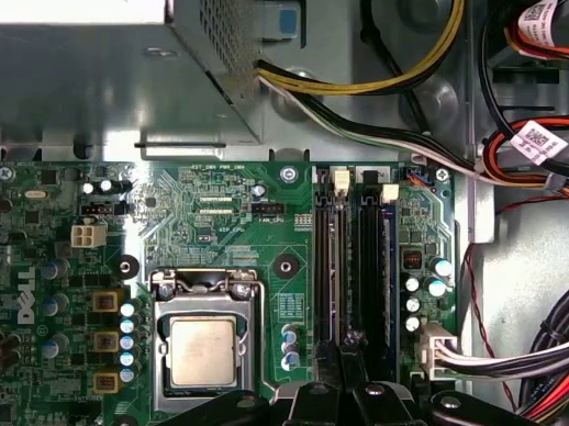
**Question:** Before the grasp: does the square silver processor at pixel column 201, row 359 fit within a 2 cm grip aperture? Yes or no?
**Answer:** No.

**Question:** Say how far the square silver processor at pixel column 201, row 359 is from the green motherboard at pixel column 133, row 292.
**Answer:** 45 mm.

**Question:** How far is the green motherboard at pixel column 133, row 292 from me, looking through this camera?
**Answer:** 202 mm.

